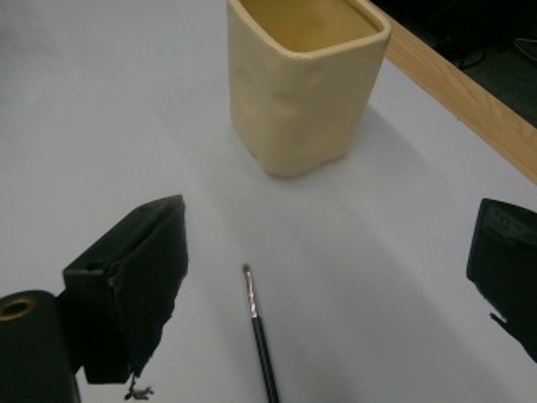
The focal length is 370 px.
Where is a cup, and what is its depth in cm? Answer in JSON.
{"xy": [312, 59], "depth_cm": 19.5}
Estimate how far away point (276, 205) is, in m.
0.271
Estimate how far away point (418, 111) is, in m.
0.350
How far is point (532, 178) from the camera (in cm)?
34.6
